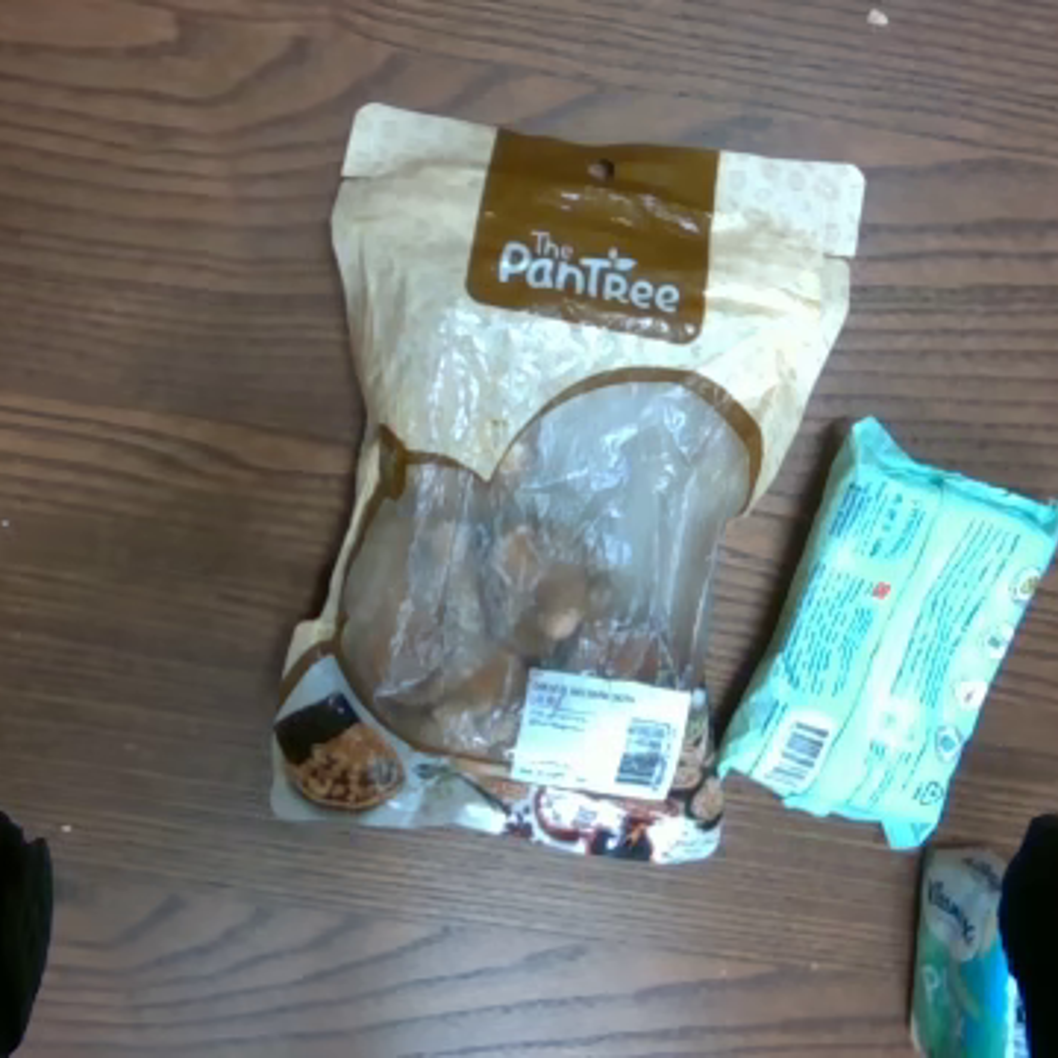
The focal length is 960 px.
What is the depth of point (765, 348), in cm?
28.7
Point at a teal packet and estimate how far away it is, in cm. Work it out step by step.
Pixel: (933, 545)
Edge pixels: (812, 813), (959, 473)
Size in the image = sqrt((959 - 812)^2 + (813 - 473)^2) = 370 px
Physical size ≈ 11.8 cm
Depth = focal length * physical size / size in the image = 960 * 11.8 / 370 = 30.6 cm
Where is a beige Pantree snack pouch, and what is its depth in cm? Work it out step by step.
Pixel: (598, 289)
Edge pixels: (517, 832), (605, 147)
Size in the image = sqrt((605 - 517)^2 + (832 - 147)^2) = 691 px
Physical size ≈ 21.6 cm
Depth = focal length * physical size / size in the image = 960 * 21.6 / 691 = 30.0 cm
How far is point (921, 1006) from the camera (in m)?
0.33
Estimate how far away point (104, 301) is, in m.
0.30
